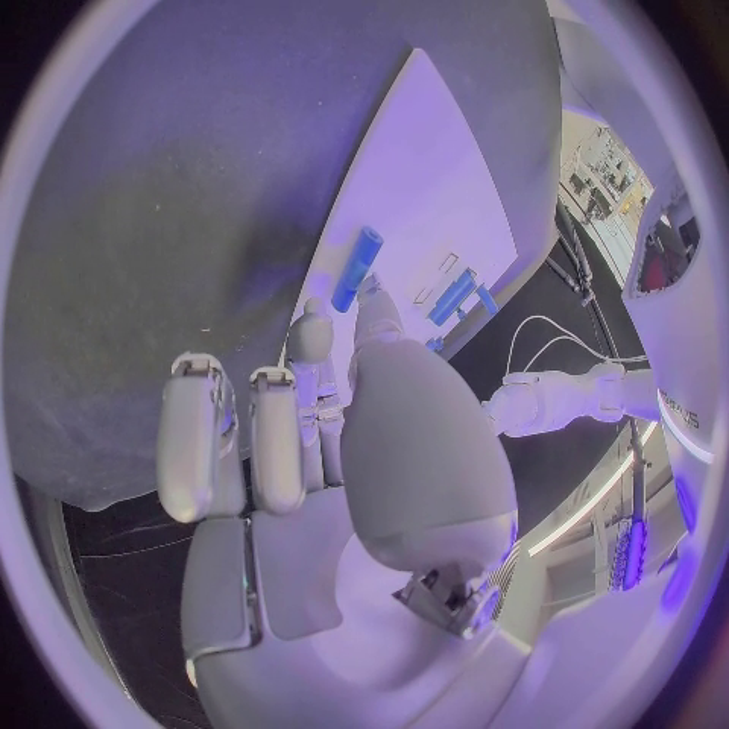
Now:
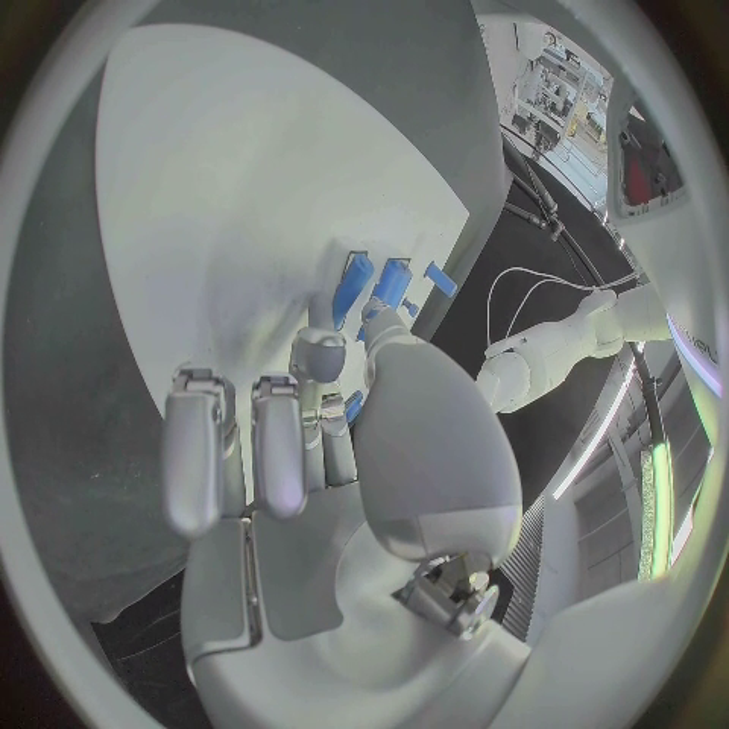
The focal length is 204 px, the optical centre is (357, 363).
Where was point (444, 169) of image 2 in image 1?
[512, 218]
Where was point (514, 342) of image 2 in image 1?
[528, 378]
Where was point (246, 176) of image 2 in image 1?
[428, 181]
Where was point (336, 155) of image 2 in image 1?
[465, 191]
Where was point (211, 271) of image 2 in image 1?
[389, 221]
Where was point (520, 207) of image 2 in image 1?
[559, 265]
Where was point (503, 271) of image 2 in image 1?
[532, 316]
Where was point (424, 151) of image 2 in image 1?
[505, 203]
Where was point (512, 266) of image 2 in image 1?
[541, 314]
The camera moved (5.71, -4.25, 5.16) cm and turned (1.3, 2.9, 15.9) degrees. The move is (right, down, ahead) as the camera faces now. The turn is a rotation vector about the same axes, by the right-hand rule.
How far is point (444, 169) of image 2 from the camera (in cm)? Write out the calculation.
Same point in image 1: (512, 218)
Lens distortion: too large to triangulate
Estimated depth: about 15.2 cm
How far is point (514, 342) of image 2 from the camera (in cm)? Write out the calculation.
Same point in image 1: (528, 378)
Lens distortion: too large to triangulate
Estimated depth: about 31.8 cm
